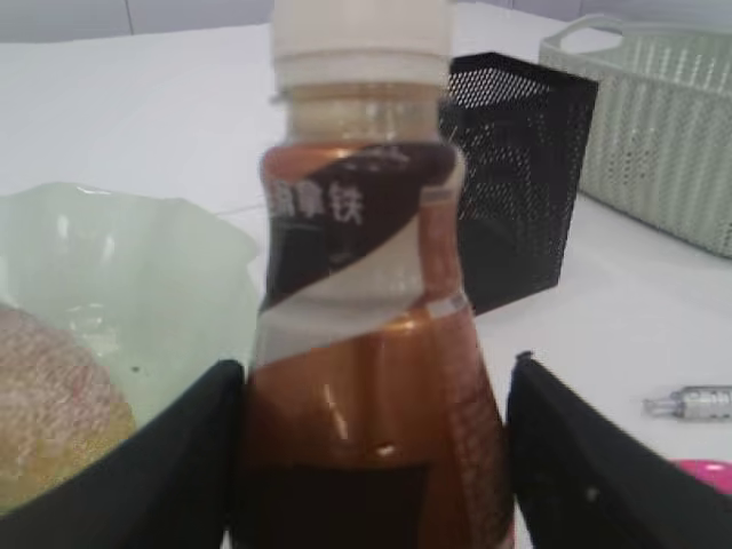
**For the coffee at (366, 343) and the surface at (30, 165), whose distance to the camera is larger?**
surface at (30, 165)

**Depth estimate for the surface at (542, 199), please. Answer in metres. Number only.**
0.263

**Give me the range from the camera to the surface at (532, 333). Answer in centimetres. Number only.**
26.3

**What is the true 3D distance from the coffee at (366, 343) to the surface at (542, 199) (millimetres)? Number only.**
198

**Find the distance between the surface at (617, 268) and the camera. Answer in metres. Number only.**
0.309

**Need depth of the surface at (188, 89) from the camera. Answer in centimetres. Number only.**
57.0

